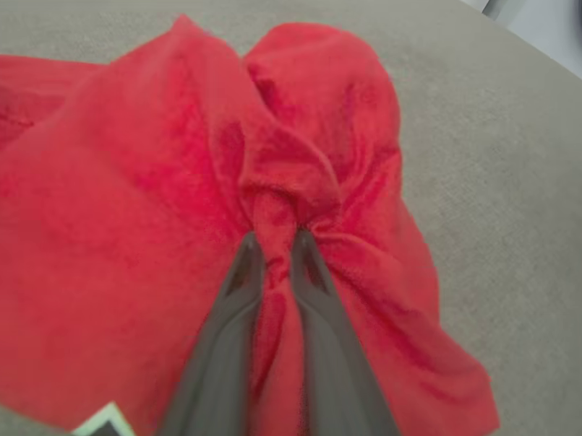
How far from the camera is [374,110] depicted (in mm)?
110

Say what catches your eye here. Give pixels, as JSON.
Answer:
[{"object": "cloth", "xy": [86, 219]}]

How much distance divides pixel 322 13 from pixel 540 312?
0.937 ft

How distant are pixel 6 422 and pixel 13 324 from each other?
3.1 centimetres

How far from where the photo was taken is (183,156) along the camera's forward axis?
12.2 centimetres

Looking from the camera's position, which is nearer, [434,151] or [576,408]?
[576,408]

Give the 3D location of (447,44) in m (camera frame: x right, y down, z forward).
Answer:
(0.153, -0.170, 0.342)

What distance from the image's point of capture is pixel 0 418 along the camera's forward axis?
10.5 centimetres

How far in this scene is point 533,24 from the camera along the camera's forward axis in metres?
0.954

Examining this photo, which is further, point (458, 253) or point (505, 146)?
point (505, 146)

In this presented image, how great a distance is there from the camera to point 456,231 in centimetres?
19.4

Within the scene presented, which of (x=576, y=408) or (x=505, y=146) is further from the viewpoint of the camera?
(x=505, y=146)

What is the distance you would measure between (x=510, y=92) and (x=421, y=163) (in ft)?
0.570

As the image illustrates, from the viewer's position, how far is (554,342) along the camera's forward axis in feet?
0.567

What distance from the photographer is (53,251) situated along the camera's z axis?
11.4cm

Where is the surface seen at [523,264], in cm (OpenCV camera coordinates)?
(13.0, 2.6, 19.6)

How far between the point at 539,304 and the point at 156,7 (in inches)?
12.35

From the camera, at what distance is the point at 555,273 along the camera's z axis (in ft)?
0.652
